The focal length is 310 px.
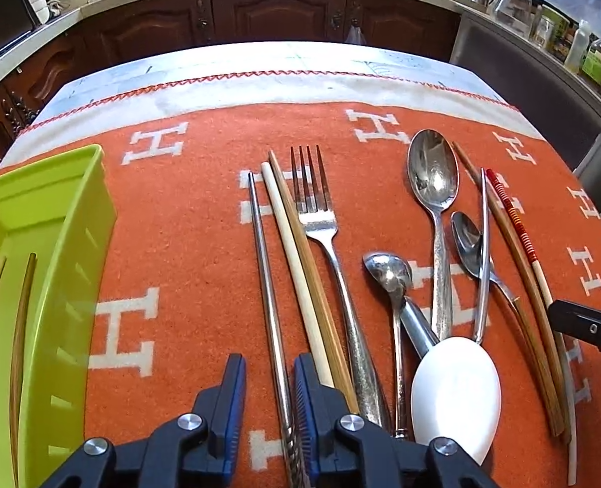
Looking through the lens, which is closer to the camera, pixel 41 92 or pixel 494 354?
pixel 494 354

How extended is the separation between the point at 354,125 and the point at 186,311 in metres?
0.188

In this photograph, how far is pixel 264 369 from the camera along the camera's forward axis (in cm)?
12.1

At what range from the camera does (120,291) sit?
0.443 feet

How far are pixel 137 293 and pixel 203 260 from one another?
38 millimetres

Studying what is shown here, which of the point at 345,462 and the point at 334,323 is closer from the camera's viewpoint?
the point at 345,462

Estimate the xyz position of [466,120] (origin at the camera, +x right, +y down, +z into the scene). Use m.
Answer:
(0.177, -0.136, 0.276)

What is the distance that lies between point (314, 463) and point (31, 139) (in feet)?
1.220

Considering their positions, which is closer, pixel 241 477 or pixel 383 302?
pixel 241 477

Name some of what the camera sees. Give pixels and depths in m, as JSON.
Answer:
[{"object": "metal chopstick", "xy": [267, 279], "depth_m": 0.144}, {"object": "lime-green tray", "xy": [12, 298], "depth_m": 0.121}, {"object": "orange blanket", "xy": [187, 259], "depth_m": 0.149}, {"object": "fork", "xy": [319, 209], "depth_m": 0.173}, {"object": "white ceramic spoon", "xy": [457, 394], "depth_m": 0.095}]

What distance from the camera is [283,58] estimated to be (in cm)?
32.5

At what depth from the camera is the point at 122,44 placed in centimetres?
60.9

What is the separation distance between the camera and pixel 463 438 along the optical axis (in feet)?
0.270

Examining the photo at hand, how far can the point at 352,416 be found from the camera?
0.076 metres

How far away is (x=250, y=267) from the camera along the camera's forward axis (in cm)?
14.9

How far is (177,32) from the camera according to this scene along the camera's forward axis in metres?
0.637

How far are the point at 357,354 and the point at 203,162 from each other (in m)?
0.151

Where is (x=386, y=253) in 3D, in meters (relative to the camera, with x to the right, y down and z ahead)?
(0.046, 0.004, 0.159)
